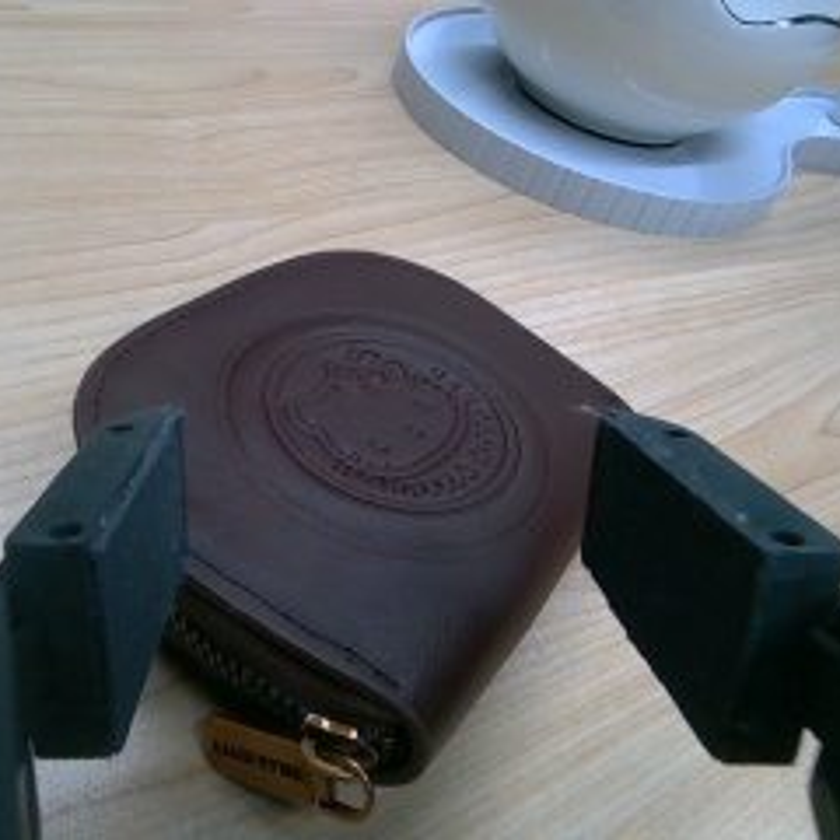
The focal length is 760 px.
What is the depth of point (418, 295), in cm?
17.4
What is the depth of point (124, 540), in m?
0.07
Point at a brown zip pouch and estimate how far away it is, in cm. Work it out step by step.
Pixel: (390, 428)
Endpoints: (103, 355), (512, 649)
Span in the image = sqrt((512 - 103)^2 + (649 - 355)^2) = 504 px
Actual span ≈ 8.5 cm
Depth = focal length * actual span / span in the image = 760 * 8.5 / 504 = 12.8 cm
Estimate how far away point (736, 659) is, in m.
0.07
